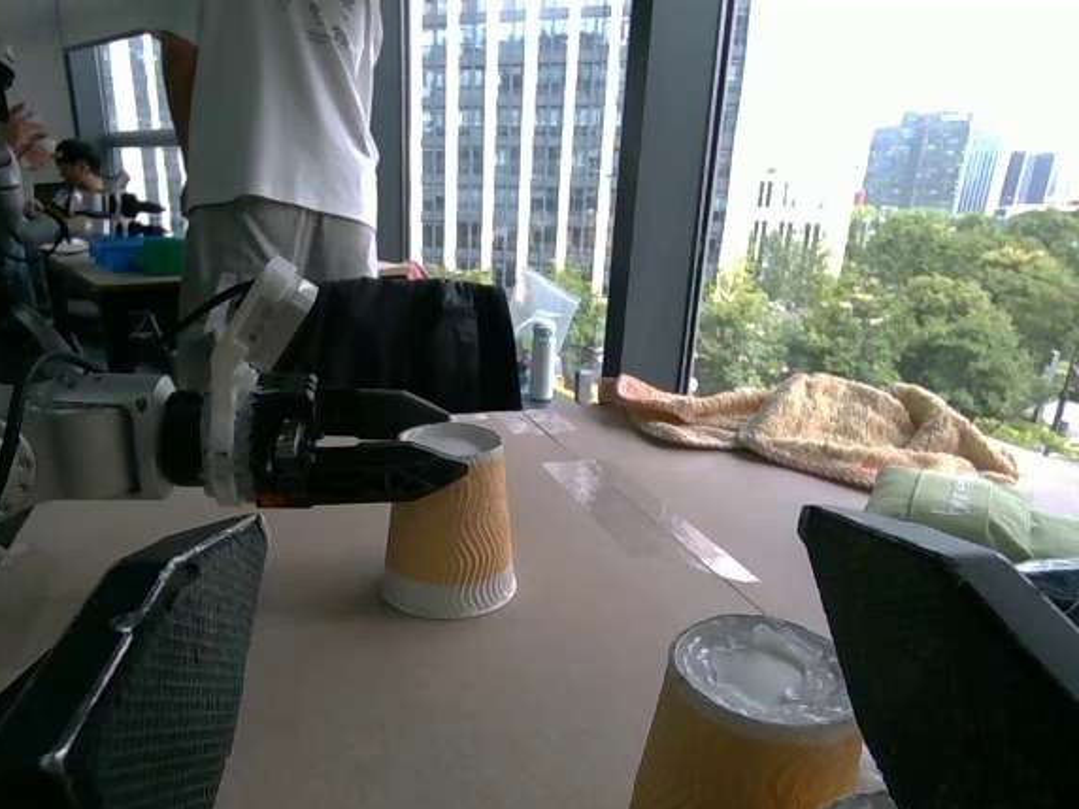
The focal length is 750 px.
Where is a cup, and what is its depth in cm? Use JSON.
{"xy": [448, 566], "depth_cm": 36.6}
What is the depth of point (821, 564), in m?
0.097
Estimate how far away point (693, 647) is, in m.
0.214
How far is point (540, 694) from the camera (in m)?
0.320
